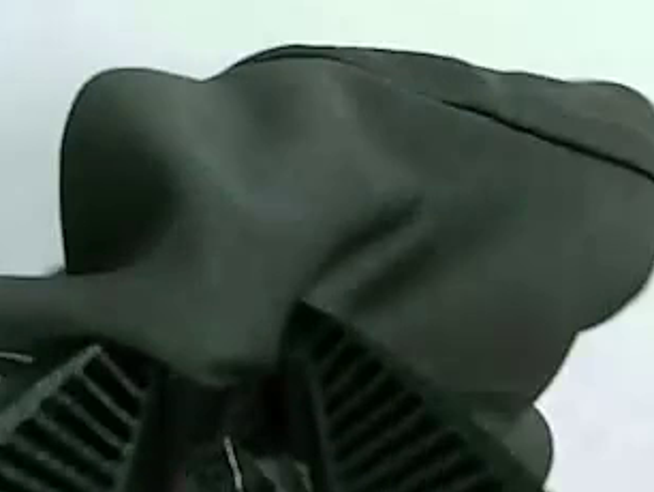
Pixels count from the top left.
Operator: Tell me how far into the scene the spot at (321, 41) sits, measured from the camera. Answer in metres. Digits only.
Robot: 0.327
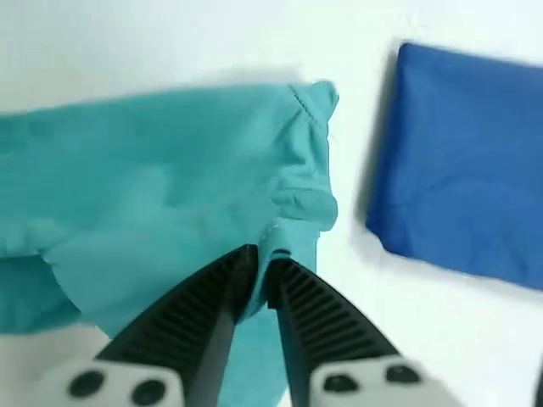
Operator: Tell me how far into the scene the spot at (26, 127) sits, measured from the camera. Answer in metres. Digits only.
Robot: 0.235
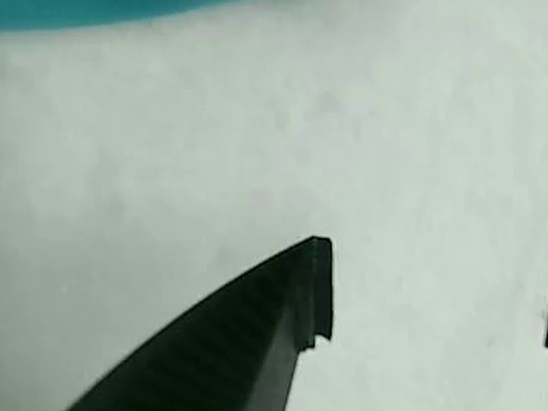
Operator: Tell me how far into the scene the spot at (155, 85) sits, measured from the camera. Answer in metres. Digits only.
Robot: 0.191
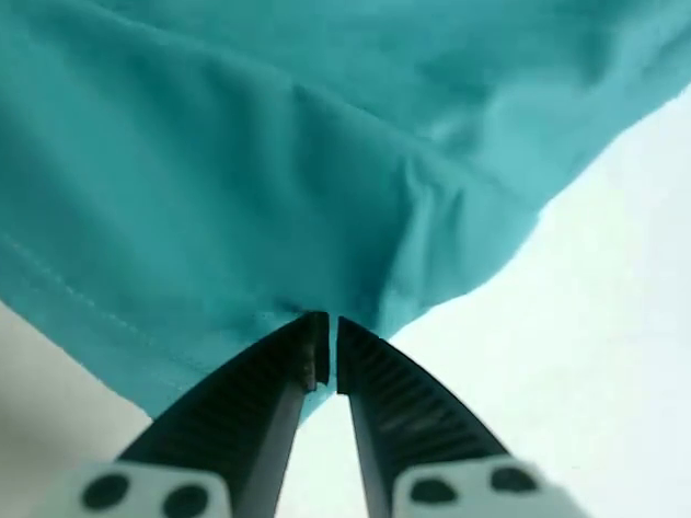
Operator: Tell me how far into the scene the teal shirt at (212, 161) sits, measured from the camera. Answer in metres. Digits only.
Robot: 0.122
